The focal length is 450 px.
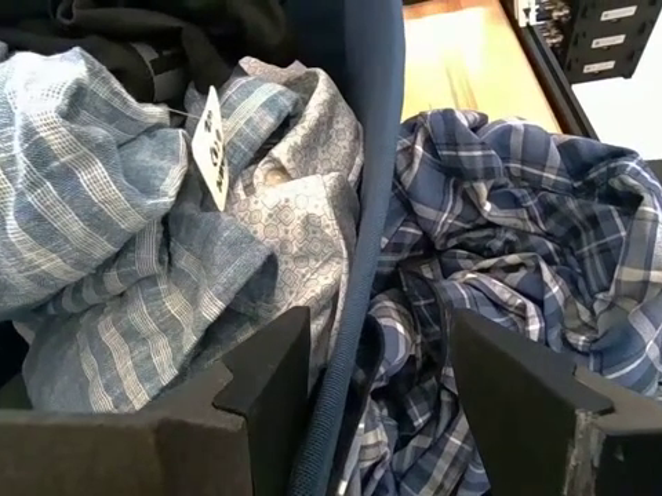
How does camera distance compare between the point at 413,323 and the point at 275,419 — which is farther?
the point at 413,323

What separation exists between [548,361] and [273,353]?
4.7 centimetres

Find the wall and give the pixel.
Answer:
(357,262)

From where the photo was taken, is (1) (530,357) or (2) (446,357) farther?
(2) (446,357)

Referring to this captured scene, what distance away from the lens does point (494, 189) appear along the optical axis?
0.234m

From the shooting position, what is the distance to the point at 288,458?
0.088m

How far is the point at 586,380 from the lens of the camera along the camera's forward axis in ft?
0.221

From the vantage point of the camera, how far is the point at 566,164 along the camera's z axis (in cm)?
21.9

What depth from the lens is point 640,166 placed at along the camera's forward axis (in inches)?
7.61

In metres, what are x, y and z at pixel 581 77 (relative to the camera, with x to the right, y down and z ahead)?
(0.427, -0.291, 0.762)

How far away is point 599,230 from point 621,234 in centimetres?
1.1

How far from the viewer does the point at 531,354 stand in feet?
0.254

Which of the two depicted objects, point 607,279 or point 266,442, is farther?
point 607,279

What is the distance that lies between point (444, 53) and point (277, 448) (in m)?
0.549

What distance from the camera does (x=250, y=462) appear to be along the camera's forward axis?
6.3 cm

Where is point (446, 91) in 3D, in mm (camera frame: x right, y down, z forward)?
(127, -173, 496)

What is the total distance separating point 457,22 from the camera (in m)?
0.567

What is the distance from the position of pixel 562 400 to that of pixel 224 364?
0.168ft
